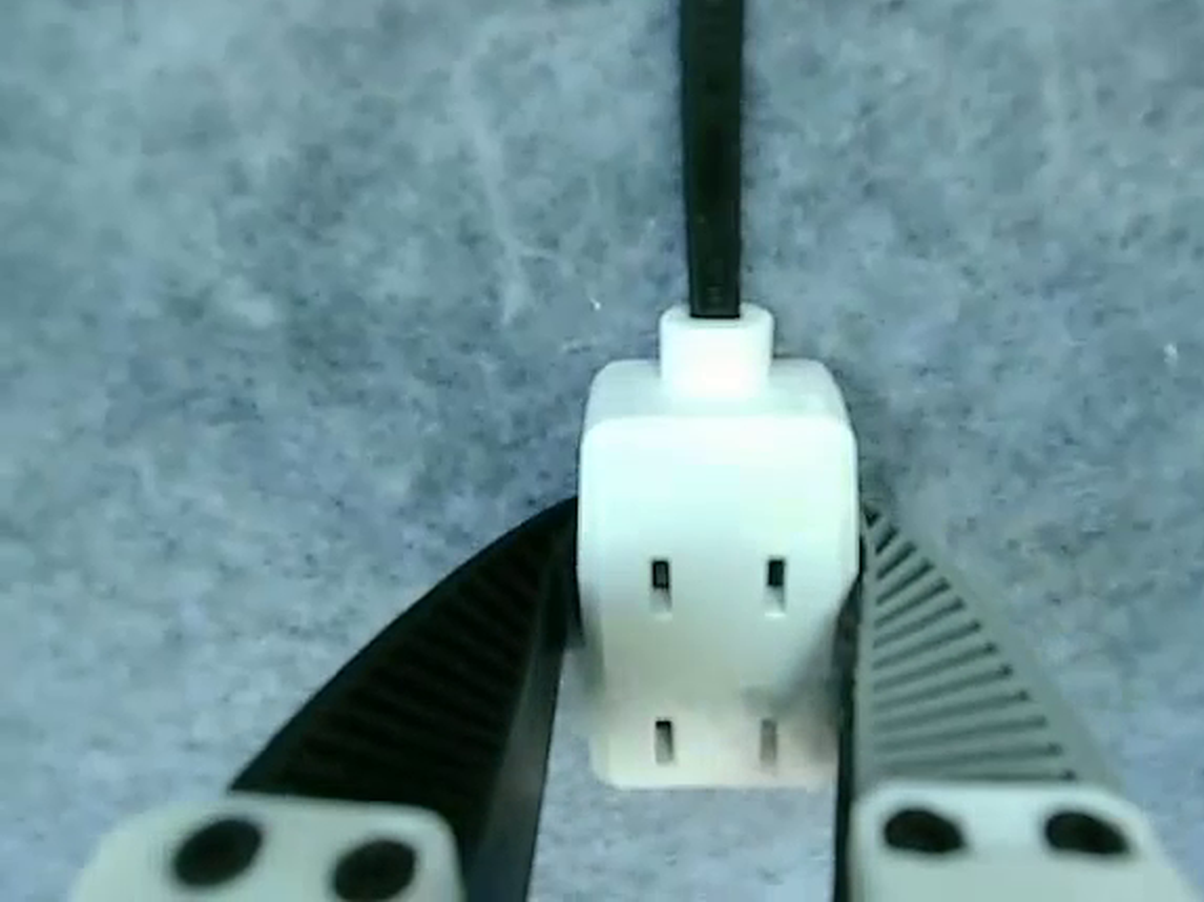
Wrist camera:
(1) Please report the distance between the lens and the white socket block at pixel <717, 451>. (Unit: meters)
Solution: 0.103
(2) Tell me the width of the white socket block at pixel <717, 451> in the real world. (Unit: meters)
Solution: 0.031
